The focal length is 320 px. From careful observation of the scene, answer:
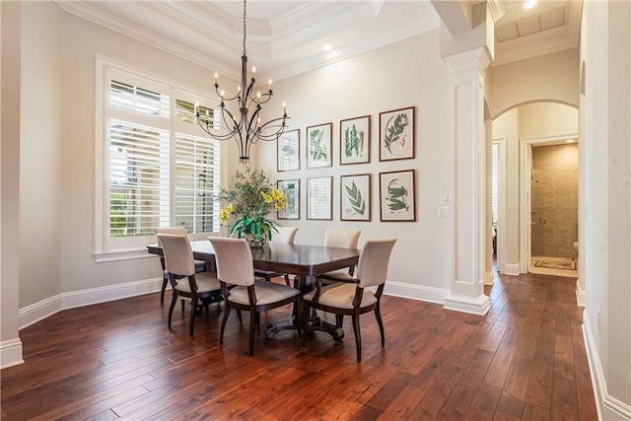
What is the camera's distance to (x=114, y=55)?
4086mm

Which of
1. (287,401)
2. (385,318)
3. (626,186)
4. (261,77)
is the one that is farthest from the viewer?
(261,77)

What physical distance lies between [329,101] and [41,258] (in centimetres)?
411

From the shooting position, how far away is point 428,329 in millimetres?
3090

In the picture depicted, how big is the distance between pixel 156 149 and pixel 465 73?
4.07m

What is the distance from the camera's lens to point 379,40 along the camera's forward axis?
444 centimetres

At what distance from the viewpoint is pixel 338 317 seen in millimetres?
3057

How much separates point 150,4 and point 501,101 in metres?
4.89

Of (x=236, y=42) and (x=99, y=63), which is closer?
(x=99, y=63)

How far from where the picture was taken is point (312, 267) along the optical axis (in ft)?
7.75

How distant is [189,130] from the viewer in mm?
4906

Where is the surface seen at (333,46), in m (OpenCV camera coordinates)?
(0.27, -2.40, 4.74)

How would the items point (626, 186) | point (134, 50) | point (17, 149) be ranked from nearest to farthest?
point (626, 186), point (17, 149), point (134, 50)

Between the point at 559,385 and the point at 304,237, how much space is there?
147 inches

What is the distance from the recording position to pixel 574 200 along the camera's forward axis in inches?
301

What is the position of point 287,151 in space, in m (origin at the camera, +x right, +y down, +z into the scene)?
(-0.48, -1.01, 5.54)

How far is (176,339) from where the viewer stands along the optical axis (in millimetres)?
2842

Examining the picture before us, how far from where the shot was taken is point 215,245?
2582 millimetres

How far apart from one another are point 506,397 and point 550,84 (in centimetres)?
433

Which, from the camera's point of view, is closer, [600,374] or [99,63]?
[600,374]

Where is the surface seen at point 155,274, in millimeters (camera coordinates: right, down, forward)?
(-2256, 903, 4551)

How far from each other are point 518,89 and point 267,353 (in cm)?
485

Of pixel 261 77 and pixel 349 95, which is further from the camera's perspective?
pixel 261 77
